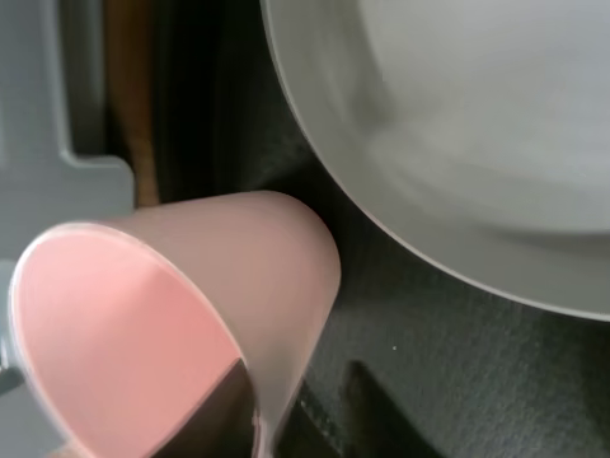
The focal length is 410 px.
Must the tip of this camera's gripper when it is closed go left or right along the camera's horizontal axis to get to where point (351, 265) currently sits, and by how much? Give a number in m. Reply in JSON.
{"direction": "right", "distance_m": 0.019}

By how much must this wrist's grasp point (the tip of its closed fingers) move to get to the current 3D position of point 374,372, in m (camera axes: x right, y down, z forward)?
(0.030, 0.023, 0.072)

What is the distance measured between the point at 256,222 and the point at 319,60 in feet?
0.177

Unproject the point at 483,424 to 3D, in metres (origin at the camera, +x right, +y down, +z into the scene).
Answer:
(0.065, 0.071, 0.151)

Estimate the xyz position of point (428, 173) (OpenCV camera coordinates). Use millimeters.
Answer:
(39, -18, 131)

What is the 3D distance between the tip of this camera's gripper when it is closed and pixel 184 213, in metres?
0.048

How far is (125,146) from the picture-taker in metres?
0.199

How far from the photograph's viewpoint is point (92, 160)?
0.182 metres

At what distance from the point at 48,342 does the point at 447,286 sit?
126mm

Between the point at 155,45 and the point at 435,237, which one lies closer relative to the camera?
the point at 435,237

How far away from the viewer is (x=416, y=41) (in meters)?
0.124

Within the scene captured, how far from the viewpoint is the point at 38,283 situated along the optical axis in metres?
0.108

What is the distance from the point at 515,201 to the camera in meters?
0.123

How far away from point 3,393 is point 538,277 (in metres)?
0.214

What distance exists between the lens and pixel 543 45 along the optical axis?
0.111 meters

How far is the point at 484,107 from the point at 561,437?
4.40 inches

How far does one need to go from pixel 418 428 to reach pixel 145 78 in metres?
0.188

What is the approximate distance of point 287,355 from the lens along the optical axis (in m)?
0.096

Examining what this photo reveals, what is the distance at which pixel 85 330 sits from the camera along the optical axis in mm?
121

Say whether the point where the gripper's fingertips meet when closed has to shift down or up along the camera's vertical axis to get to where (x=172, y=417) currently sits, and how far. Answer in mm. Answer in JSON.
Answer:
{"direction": "down", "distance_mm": 22}

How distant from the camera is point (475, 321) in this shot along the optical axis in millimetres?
142

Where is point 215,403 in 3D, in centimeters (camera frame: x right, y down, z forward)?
(-1.5, 3.0, 7.0)

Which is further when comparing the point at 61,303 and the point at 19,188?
the point at 19,188

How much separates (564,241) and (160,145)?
145 mm

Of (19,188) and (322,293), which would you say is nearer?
(322,293)
